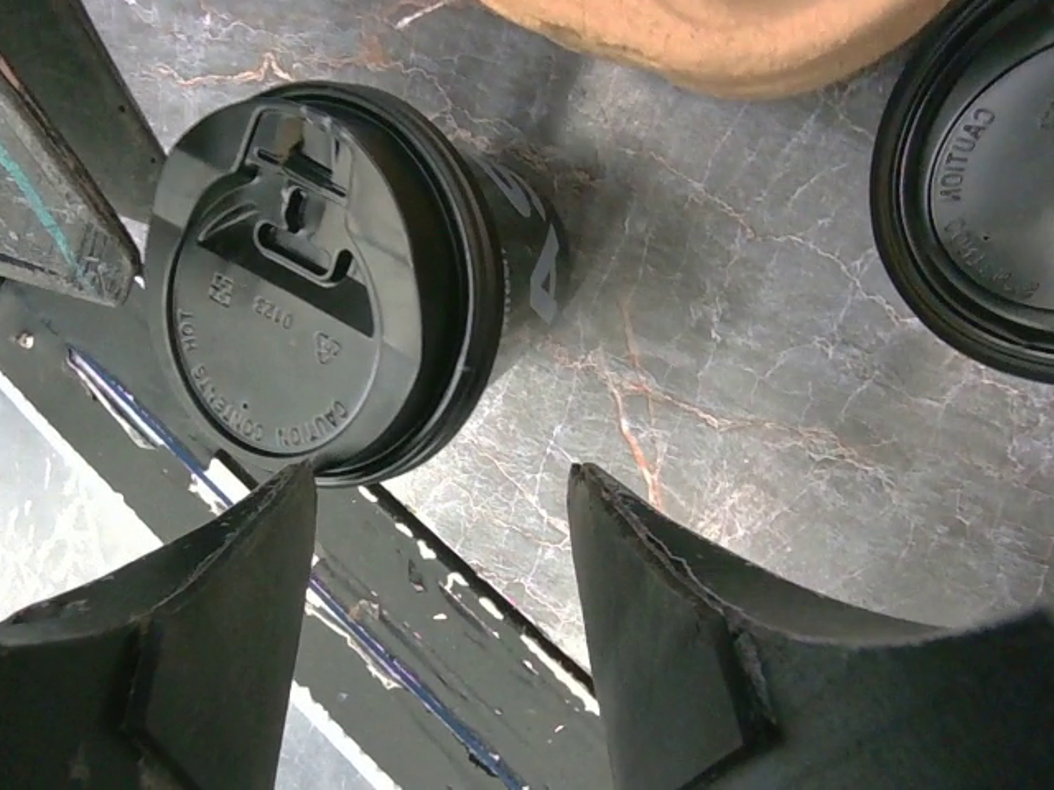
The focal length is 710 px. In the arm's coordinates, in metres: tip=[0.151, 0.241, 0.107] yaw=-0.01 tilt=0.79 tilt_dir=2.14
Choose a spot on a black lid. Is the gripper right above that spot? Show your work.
Black lid: pixel (1012, 155)
Where the gripper would land: (590, 381)
Offset right in the image ~ 0.099 m
Offset up in the image ~ 0.066 m
Image right, in the arm's axes = (cos(yaw), sin(yaw)) = (cos(-0.01), sin(-0.01)) = (1.000, -0.010)
Image up, in the arm's axes = (-sin(yaw), cos(yaw)) = (0.010, 1.000)
Move = offset right * image right + offset up * image up = 0.099 * (1.000, -0.010) + 0.066 * (0.010, 1.000) = (0.100, 0.065) m
Goal = tip + move = (0.151, 0.241) + (0.100, 0.065) = (0.251, 0.306) m
Length of the move = sqrt(0.100**2 + 0.065**2) = 0.119 m
Lined up (within 0.02 m)? 0.119 >= 0.02, so no
